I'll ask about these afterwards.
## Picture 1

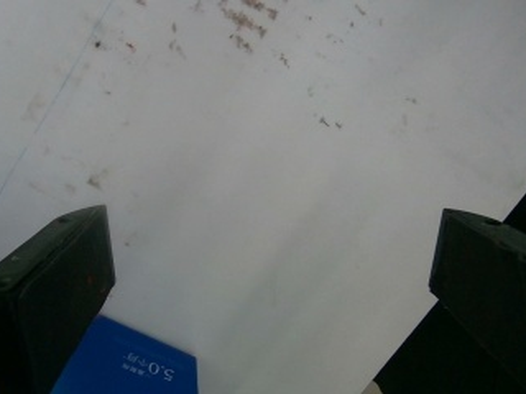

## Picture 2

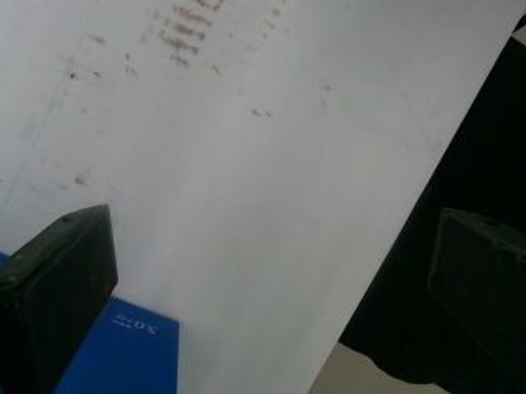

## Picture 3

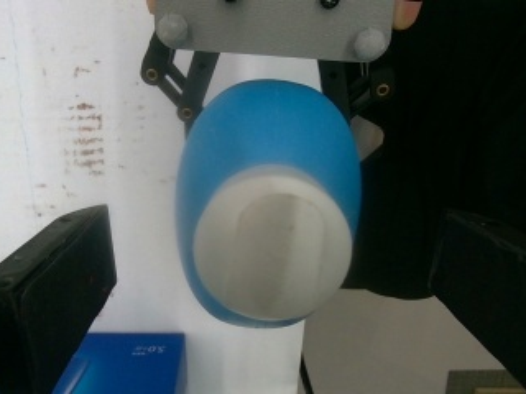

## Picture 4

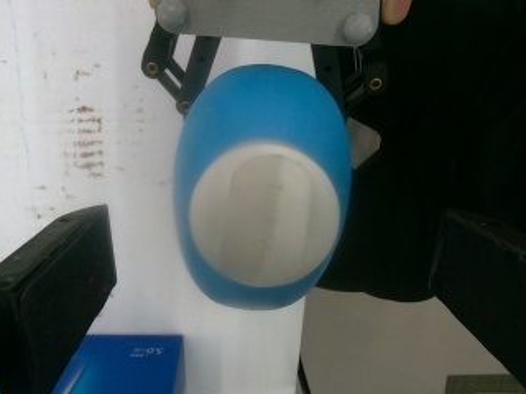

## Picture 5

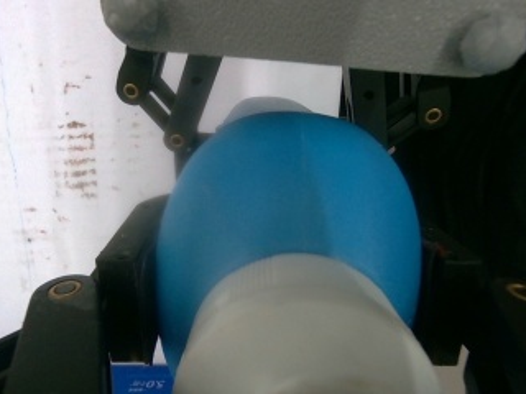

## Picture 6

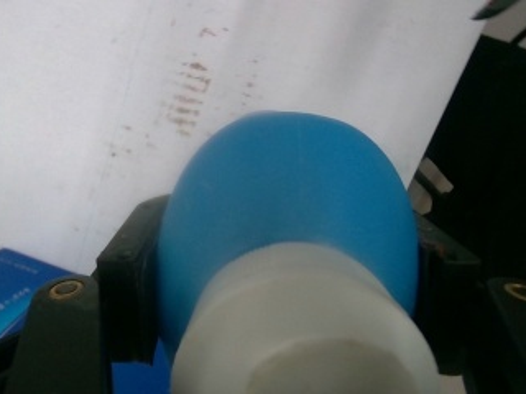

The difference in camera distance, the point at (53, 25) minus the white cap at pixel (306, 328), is 11.3 inches.
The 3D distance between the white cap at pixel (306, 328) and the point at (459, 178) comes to 19.3 inches.
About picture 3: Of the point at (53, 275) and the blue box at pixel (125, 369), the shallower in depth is the point at (53, 275).
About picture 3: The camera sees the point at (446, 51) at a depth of 17.4 inches.
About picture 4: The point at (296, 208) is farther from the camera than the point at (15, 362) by 1.0 inches.
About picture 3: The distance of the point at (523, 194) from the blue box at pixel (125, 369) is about 18.4 inches.
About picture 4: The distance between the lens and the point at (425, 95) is 18.3 inches.
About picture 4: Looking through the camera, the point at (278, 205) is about 3.3 inches away.
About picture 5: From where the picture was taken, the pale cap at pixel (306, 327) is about 2.0 inches away.
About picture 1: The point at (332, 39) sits 8.5 inches from the camera.
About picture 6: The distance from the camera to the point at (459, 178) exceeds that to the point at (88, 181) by 4.5 inches.
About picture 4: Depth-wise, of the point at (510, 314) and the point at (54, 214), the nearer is the point at (510, 314).
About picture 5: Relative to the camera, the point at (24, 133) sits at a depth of 13.0 inches.
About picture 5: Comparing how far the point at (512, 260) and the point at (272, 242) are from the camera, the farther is the point at (512, 260).
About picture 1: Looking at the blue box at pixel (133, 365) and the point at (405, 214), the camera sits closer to the blue box at pixel (133, 365).
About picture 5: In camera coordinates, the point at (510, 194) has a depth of 15.8 inches.
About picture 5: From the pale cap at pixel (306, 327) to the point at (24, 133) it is 14.9 inches.
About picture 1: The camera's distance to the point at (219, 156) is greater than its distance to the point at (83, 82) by 1.3 inches.
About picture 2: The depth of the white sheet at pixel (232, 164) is 11.2 inches.
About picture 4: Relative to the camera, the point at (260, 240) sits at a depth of 3.4 inches.
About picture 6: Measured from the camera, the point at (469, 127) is 17.9 inches away.
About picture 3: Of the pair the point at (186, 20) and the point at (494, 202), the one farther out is the point at (494, 202).
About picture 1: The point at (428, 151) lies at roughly 10.2 inches from the camera.
